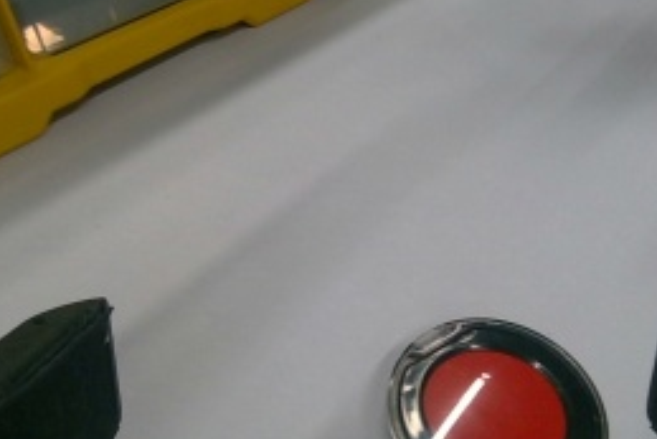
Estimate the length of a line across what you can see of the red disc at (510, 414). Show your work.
Real size: about 4.0 cm
Opposite edges: (424, 414), (564, 414)
Apparent size = 564 - 424 = 140 px
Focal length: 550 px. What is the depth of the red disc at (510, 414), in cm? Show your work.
Distance from the camera = focal length * real size / apparent size = 550 * 4.0 / 140 = 15.7 cm
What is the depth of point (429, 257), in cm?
20.8
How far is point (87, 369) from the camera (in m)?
0.080
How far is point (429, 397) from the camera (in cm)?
15.8
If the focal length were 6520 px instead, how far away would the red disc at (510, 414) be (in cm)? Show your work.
Distance from the camera = focal length * real size / apparent size = 6520 * 4.0 / 140 = 186.3 cm
